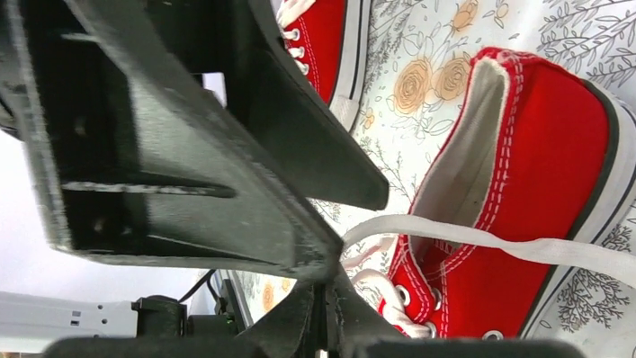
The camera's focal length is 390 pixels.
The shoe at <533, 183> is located 8.1 centimeters from the end effector's fingertips.
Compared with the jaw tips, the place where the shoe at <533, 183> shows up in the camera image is higher.
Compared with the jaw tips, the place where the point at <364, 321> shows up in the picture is lower.
